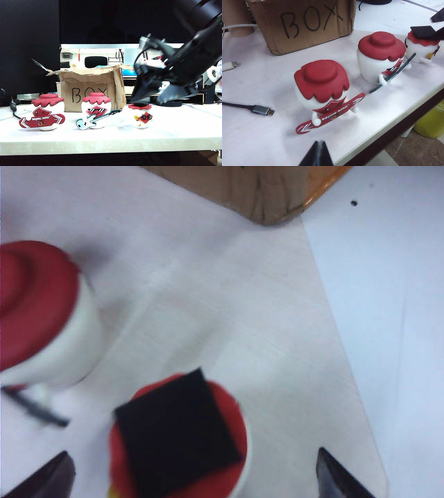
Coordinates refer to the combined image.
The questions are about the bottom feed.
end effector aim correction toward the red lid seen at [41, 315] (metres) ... left 0.06, then up 0.02
